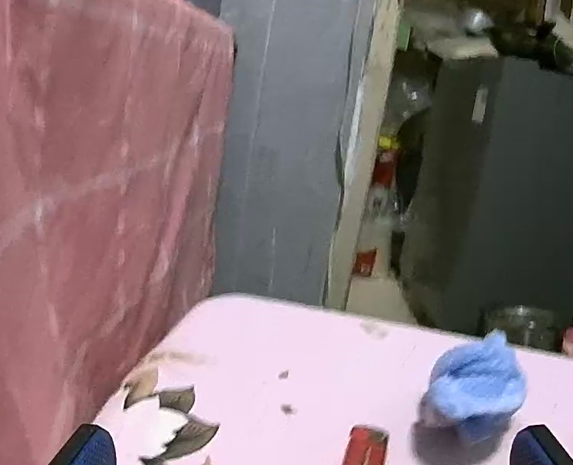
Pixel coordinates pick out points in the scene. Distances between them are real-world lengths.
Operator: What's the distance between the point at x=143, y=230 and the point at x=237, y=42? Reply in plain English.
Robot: About 0.469 m, straight-line.
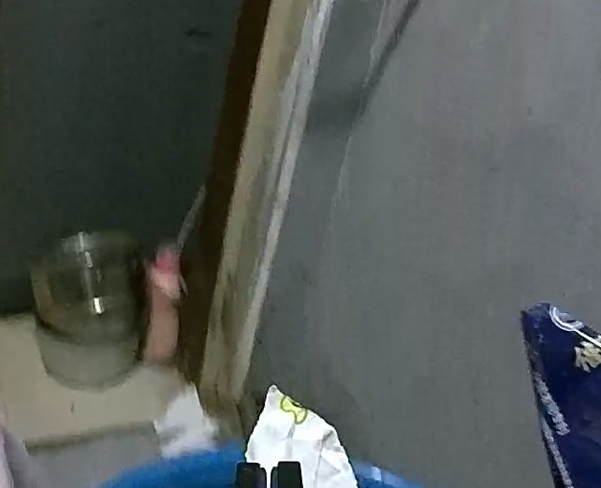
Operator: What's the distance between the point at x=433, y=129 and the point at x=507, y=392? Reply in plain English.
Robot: About 0.344 m, straight-line.
